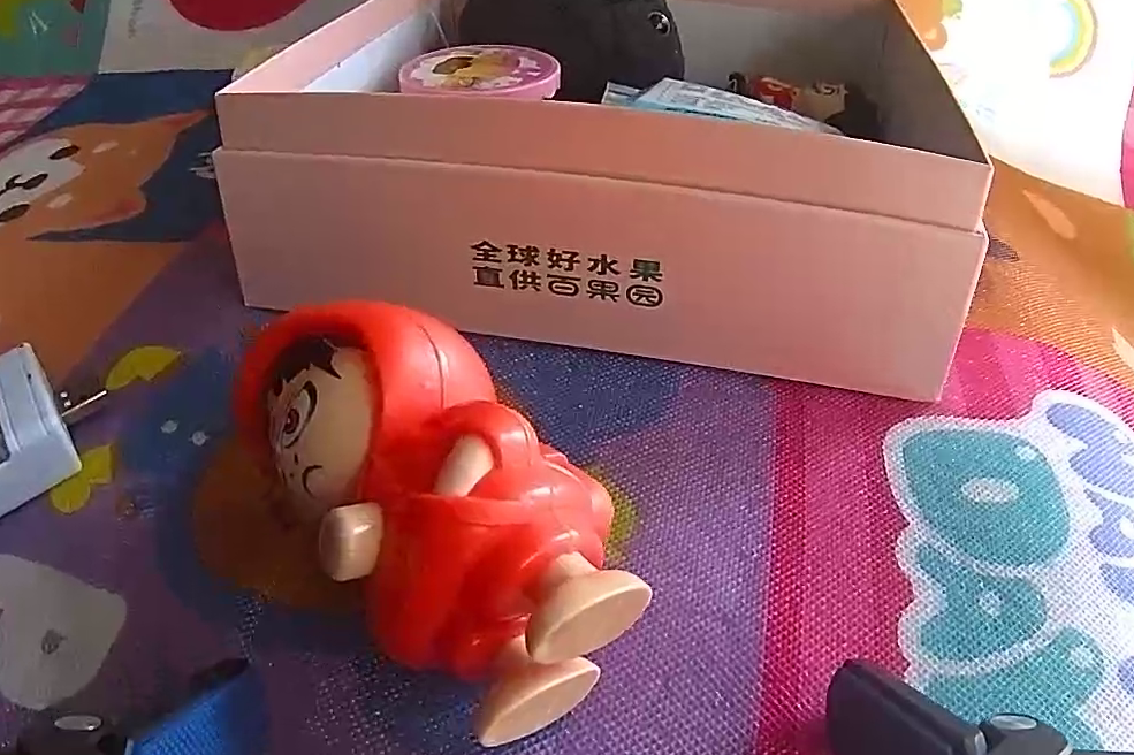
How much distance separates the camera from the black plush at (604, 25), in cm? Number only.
28.5

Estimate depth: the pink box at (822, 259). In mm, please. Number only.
190

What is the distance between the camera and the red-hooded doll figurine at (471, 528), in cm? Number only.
12.8

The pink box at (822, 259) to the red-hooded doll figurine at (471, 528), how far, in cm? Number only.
11.4

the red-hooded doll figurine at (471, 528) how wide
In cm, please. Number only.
3.8

